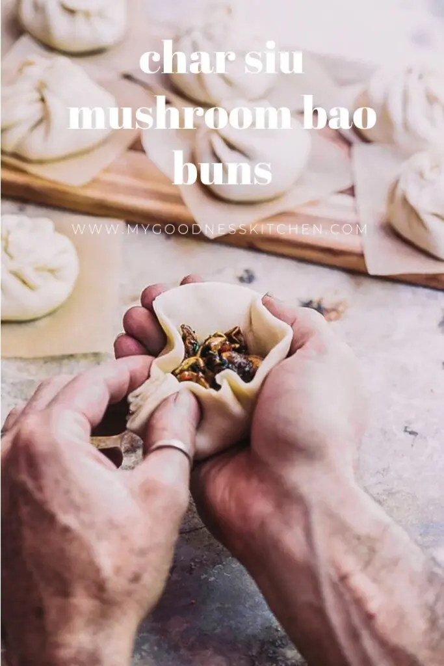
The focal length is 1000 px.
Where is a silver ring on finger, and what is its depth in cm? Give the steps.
Pixel: (173, 445)
Edges: (154, 443), (192, 452)
Size in pixels = sqrt((192 - 154)^2 + (452 - 443)^2) = 39 px
Actual size ≈ 1.9 cm
Depth = focal length * actual size / size in pixels = 1000 * 1.9 / 39 = 48.7 cm
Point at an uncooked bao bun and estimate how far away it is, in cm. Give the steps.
Pixel: (233, 389)
Edges: (196, 456), (235, 285)
Size in pixels = sqrt((235 - 196)^2 + (456 - 285)^2) = 175 px
Actual size ≈ 9.3 cm
Depth = focal length * actual size / size in pixels = 1000 * 9.3 / 175 = 53.1 cm
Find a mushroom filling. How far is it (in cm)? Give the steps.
Pixel: (215, 358)
Edges: (184, 358), (260, 356)
Size in pixels = sqrt((260 - 184)^2 + (358 - 356)^2) = 76 px
Actual size ≈ 4.0 cm
Depth = focal length * actual size / size in pixels = 1000 * 4.0 / 76 = 52.6 cm
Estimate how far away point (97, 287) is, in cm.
66.4
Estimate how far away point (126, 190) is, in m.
0.69
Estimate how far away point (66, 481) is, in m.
0.47
